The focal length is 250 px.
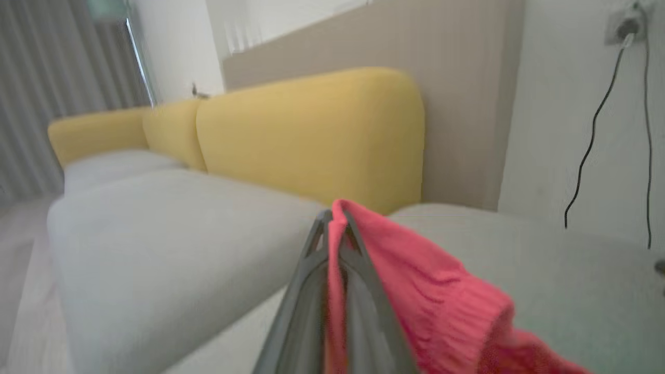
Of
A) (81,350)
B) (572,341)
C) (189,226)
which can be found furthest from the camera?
(189,226)

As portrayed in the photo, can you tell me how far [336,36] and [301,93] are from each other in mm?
380

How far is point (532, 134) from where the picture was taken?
846mm

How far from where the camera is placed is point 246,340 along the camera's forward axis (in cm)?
28.3

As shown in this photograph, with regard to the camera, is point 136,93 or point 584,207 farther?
point 136,93

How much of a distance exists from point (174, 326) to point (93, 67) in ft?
11.19

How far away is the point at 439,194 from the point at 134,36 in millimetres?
3432

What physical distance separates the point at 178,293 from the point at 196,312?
43 millimetres

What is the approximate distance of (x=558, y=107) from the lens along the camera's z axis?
0.78 meters

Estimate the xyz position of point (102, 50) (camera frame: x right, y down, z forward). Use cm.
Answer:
(-238.5, -153.6, 249.2)

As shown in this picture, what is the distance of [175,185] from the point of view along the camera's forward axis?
35.75 inches

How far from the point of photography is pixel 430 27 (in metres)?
0.72

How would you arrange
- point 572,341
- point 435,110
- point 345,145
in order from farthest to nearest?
point 435,110 > point 345,145 > point 572,341

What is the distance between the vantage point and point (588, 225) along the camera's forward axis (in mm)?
811

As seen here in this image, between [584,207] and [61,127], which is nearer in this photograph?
[584,207]

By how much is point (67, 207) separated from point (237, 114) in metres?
0.67

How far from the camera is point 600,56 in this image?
675mm

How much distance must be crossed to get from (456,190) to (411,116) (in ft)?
0.98

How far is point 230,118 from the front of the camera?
1.05 meters

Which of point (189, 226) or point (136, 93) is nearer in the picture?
point (189, 226)

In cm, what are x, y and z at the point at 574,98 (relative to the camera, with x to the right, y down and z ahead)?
(74.5, -30.7, 74.3)

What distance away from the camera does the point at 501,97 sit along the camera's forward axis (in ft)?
2.31

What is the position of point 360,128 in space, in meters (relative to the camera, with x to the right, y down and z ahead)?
(0.069, -0.174, 0.626)
